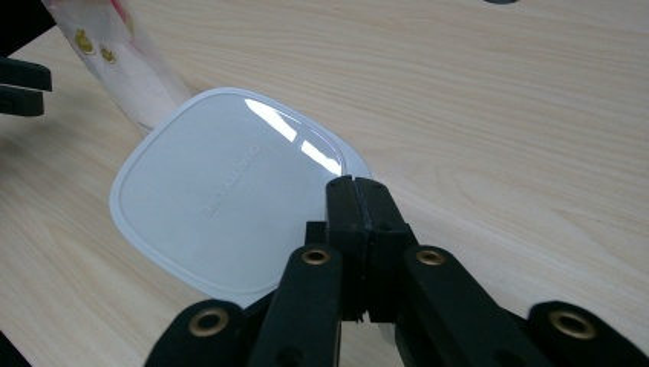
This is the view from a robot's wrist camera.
Estimate depth: the spot at pixel (548, 187).
A) 32 mm B) 62 mm C) 120 mm D) 233 mm
D

How much farther away does the spot at pixel (325, 19) sit than the spot at pixel (482, 150)?
A) 206 mm B) 128 mm
B

Could you estimate how far the spot at pixel (362, 349) is from the camera?
A) 194 mm B) 409 mm C) 861 mm
A

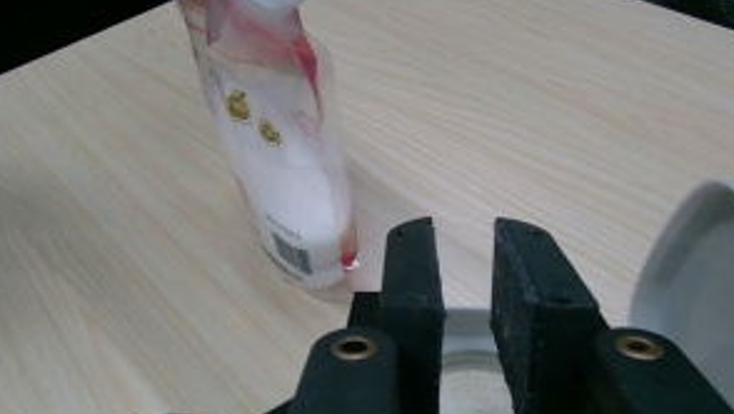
Estimate depth: the spot at pixel (485, 248).
A) 324 mm B) 476 mm
A

How much farther away does the spot at pixel (530, 58) sit than the spot at pixel (151, 332)?
A) 285 mm B) 142 mm
B

Could you estimate how far the spot at pixel (423, 115) is from the camera?
A) 92 mm B) 196 mm C) 889 mm D) 417 mm
D

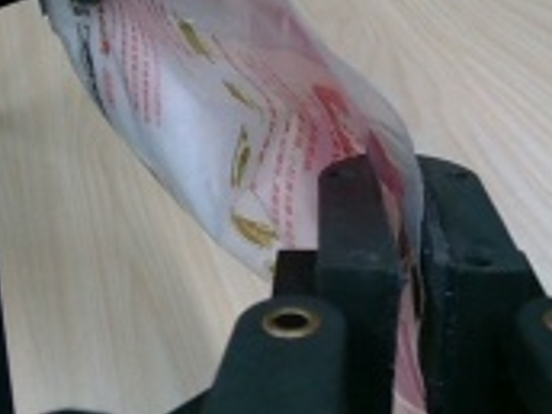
Estimate depth: the spot at pixel (33, 59).
A) 350 mm B) 725 mm C) 1044 mm D) 504 mm
D

How much farther away does the spot at pixel (492, 8) sit than the spot at pixel (133, 264)?
A) 72 mm B) 34 mm C) 16 mm
A

Could you estimate how far the spot at pixel (72, 30) is from the camera?
A) 331 mm B) 508 mm C) 778 mm D) 216 mm
D

